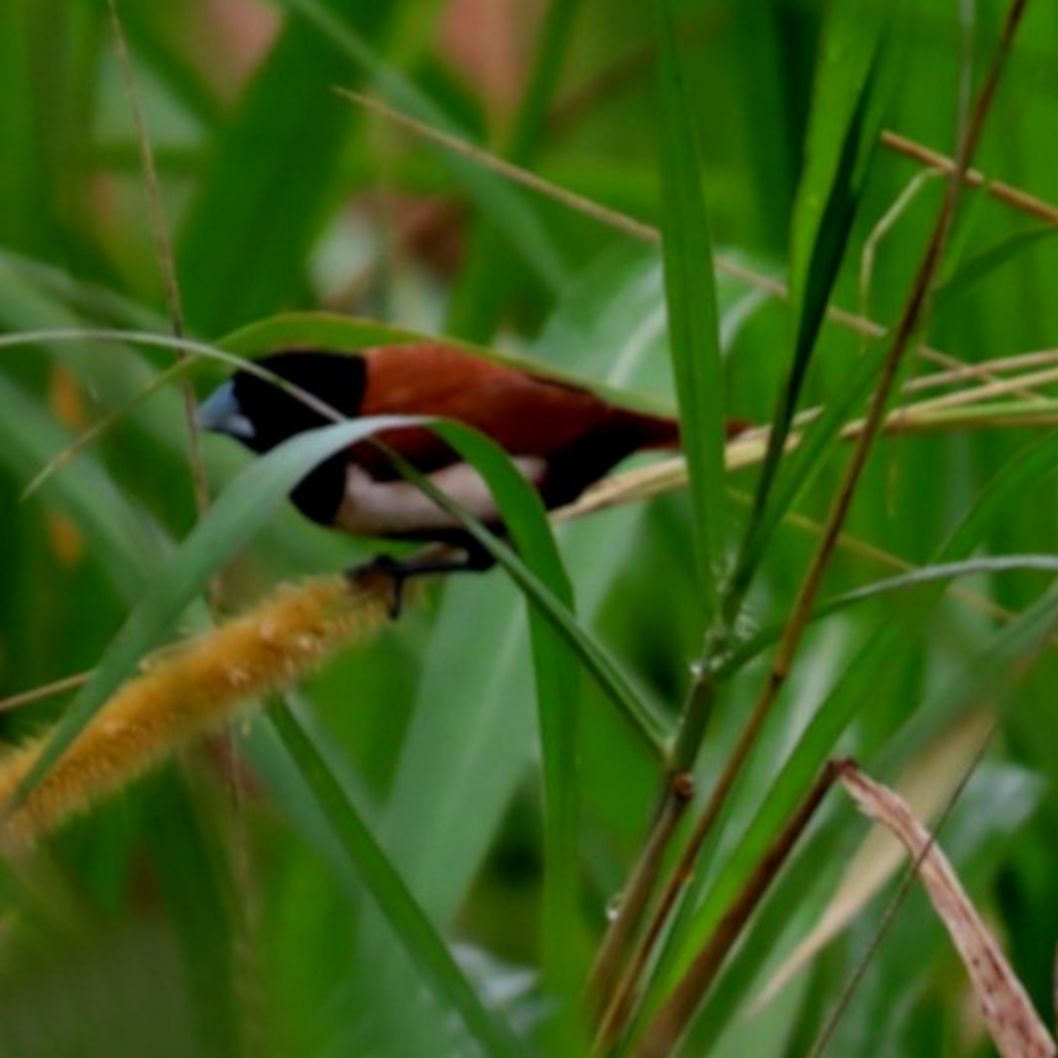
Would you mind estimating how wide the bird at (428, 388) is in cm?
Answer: 4.7 cm.
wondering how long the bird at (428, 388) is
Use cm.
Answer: 11.0 cm.
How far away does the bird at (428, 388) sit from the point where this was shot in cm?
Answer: 84.2 cm.
